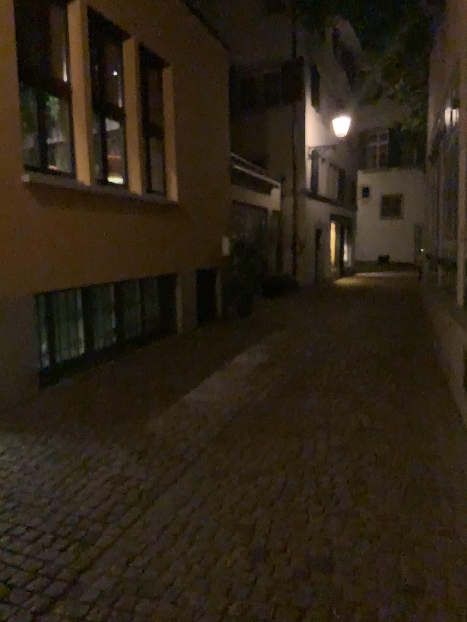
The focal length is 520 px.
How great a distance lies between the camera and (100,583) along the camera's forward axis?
2.38 metres

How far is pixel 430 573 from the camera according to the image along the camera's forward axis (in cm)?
232

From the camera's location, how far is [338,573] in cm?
236

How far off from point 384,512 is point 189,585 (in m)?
1.14

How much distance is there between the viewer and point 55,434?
13.3 feet

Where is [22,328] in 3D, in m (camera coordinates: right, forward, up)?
(-1.97, 4.89, -0.22)

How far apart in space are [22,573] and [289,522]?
1333mm

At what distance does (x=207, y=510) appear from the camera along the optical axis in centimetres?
295

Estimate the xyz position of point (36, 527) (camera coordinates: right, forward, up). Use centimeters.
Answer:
(-105, 282, -120)

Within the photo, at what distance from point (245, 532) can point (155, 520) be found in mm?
513

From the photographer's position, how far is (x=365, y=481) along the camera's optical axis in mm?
3203

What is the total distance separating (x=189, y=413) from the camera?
4.59m

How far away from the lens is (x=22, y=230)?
16.1 ft

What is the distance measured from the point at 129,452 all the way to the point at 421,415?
2.36 m

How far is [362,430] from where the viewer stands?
4039 millimetres

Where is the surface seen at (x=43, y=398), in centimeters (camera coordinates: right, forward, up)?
(-176, 488, -88)
